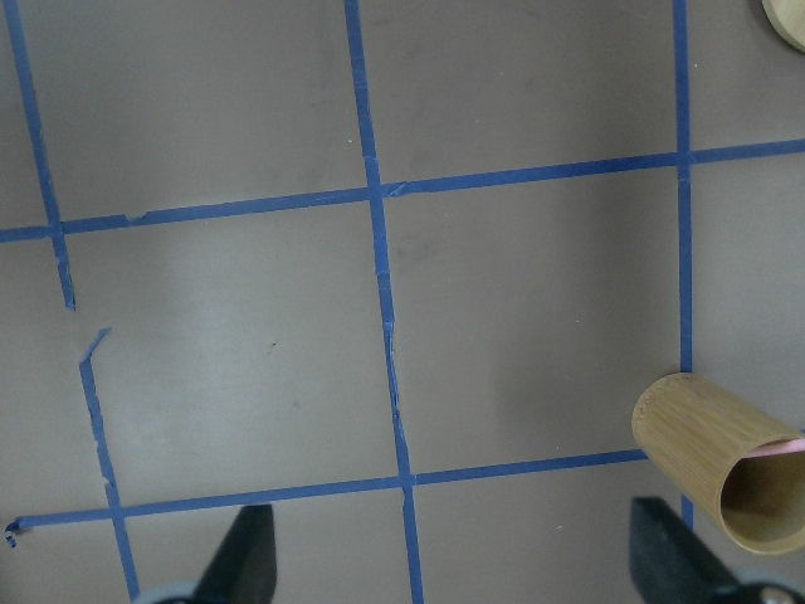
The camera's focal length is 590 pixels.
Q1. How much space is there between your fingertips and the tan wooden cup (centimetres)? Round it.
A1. I estimate 31 centimetres.

